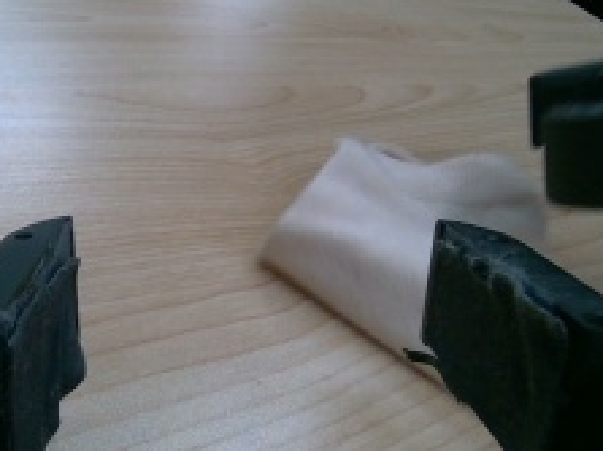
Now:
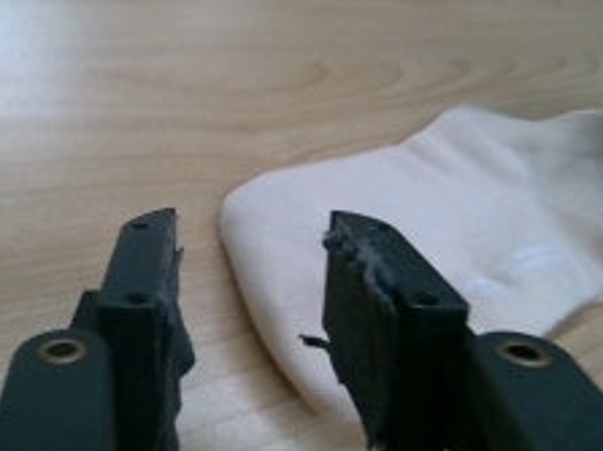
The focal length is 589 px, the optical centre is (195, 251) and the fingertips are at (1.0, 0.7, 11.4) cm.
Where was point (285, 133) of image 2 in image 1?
[254, 142]
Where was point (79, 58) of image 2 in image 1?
[65, 80]
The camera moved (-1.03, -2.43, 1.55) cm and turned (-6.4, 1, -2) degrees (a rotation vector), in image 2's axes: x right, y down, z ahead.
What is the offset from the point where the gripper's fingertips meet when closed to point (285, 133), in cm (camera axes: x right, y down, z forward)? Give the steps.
In image 1: (254, 142)
Lens distortion: small
Corrected for the turn = (254, 142) rotated by (6.4, -1, 2) degrees = (250, 75)
Shift in y = 75 − 133 = -58 px
Pixels from centre = 75 − 251 = -176 px
Depth = (focal length × move down − pixels from centre × move ahead) / shift = (589 × (-2.43) − (-176) × 1.55) / (-58) = (-1431.27 − (-272.8)) / (-58) = -1158.47 / (-58) = 20.0 cm
Right of the camera = (x − centre x) × depth / focal length = (285 − 195) × 20.0 / 589 = 3.1 cm
Down from the camera = (y − centre y) × depth / focal length = (133 − 251) × 20.0 / 589 = -4.0 cm
Offset = (right, down, depth) − fingertips = (3.1, -4.0, 20.0) − (1.0, 0.7, 11.4) = (2.1, -4.7, 8.6) cm
Between the fingers? no
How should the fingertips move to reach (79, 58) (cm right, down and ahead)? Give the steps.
In image 1: (65, 80)
Lens distortion: small
Corrected for the turn = (65, 80) rotated by (6.4, -1, 2) degrees = (56, 0)
Shift in y = 0 − 58 = -58 px
Pixels from centre = 0 − 251 = -251 px
Depth = (focal length × move down − pixels from centre × move ahead) / shift = (589 × (-2.43) − (-251) × 1.55) / (-58) = (-1431.27 − (-389.05)) / (-58) = -1042.22 / (-58) = 18.0 cm
Right of the camera = (x − centre x) × depth / focal length = (79 − 195) × 18.0 / 589 = -3.5 cm
Down from the camera = (y − centre y) × depth / focal length = (58 − 251) × 18.0 / 589 = -5.9 cm
Offset = (right, down, depth) − fingertips = (-3.5, -5.9, 18.0) − (1.0, 0.7, 11.4) = (-4.5, -6.6, 6.6) cm
Between the fingers? no
